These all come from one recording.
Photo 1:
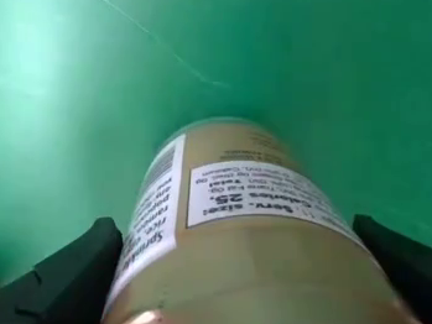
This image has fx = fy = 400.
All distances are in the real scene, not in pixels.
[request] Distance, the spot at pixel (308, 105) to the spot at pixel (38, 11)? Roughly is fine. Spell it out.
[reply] Eleven centimetres
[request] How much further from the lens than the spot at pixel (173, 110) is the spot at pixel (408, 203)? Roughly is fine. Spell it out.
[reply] Three centimetres
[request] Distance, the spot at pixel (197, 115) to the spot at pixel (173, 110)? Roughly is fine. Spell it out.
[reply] One centimetre
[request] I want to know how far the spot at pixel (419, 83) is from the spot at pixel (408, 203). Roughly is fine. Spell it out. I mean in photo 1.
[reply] Six centimetres
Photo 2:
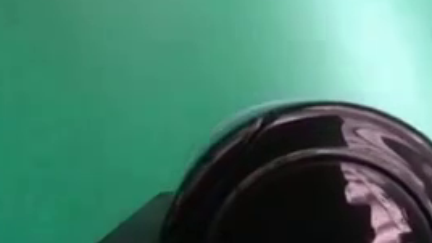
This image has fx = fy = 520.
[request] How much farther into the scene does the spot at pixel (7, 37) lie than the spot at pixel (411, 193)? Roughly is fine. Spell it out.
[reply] Sixteen centimetres
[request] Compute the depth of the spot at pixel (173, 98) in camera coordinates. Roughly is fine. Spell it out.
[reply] Twenty-two centimetres
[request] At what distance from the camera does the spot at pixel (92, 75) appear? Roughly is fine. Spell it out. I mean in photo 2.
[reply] Twenty-two centimetres
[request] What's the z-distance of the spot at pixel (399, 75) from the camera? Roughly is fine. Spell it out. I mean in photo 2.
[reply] Twenty-one centimetres
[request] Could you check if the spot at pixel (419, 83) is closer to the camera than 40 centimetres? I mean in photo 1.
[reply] Yes
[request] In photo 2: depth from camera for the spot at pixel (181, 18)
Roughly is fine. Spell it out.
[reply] Twenty-two centimetres
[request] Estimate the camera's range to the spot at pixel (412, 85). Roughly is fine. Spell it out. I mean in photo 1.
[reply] Eighteen centimetres
